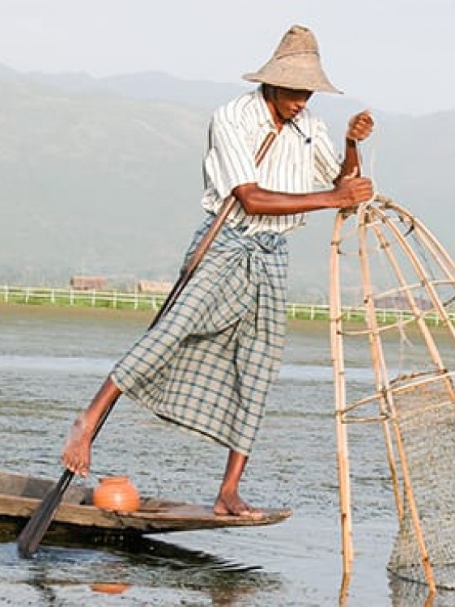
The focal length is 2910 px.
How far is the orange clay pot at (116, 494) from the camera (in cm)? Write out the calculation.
Edges: (93, 494), (139, 494)
Real size ≈ 19.0 cm
Apparent size = 139 - 93 = 46 px
Depth = focal length × real size / apparent size = 2910 × 19.0 / 46 = 1202.0 cm
